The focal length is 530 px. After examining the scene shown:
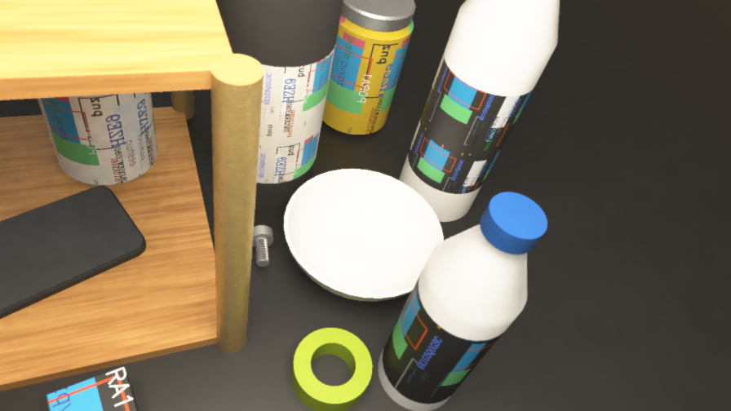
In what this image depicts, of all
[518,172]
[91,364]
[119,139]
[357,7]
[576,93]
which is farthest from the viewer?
[576,93]

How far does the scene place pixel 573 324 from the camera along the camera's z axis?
45.6cm

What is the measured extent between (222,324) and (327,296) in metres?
0.099

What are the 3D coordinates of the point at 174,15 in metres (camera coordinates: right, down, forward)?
(-0.082, -0.081, 0.227)

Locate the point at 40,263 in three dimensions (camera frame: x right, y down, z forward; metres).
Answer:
(-0.231, 0.042, 0.377)

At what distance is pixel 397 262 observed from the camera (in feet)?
1.497

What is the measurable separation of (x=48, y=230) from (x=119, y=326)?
0.097 m

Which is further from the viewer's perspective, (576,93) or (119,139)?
(576,93)

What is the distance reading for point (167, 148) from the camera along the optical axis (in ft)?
1.584

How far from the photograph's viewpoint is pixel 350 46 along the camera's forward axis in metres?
0.478

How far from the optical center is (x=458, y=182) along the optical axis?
1.518 feet

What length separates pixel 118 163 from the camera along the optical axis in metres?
0.423

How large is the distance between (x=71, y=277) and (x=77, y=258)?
1.6cm

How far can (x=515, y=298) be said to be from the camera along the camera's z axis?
0.926 feet

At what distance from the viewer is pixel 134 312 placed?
375 millimetres

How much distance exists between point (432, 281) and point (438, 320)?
23 mm

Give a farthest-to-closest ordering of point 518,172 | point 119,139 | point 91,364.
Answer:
point 518,172 > point 119,139 > point 91,364

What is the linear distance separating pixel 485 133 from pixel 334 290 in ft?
0.564

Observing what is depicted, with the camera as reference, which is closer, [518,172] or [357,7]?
[357,7]

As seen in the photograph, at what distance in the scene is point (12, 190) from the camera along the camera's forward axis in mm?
421

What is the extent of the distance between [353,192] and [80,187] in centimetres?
22.8

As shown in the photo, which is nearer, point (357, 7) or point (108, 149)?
point (108, 149)

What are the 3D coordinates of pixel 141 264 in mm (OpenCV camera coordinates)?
(-170, 45, 401)
